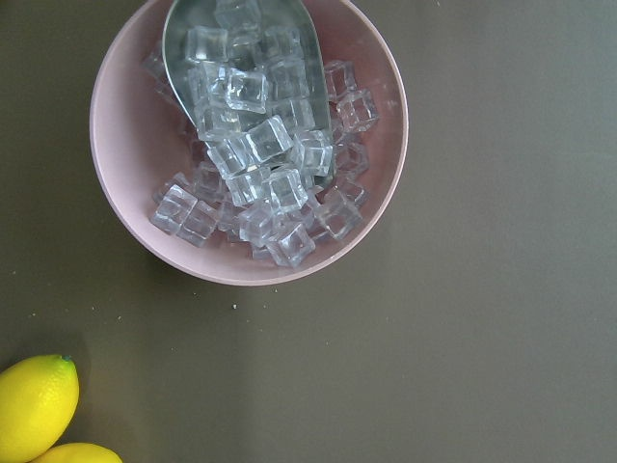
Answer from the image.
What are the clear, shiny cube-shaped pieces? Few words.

Ice cubes, possibly fake

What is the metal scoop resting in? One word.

Bowl

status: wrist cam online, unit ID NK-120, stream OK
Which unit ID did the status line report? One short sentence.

The unit ID is NK-120.

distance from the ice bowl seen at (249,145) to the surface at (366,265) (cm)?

around 15.3 centimetres

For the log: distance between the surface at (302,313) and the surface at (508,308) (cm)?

around 17.6 centimetres

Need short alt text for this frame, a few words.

Tabletop with ice cubes and lemons

